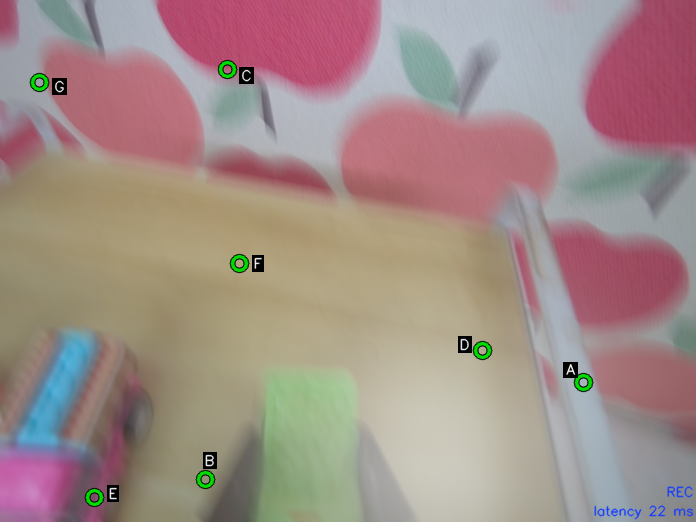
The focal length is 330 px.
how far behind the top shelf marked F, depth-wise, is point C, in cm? 13.6 centimeters.
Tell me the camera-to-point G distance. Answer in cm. 33.0 centimeters.
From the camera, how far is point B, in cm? 10.5 centimeters.
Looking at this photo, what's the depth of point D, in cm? 15.0 centimeters.
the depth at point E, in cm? 8.4 centimeters.
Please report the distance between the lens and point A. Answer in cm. 11.8 centimeters.
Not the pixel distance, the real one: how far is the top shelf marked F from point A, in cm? 14.0 centimeters.
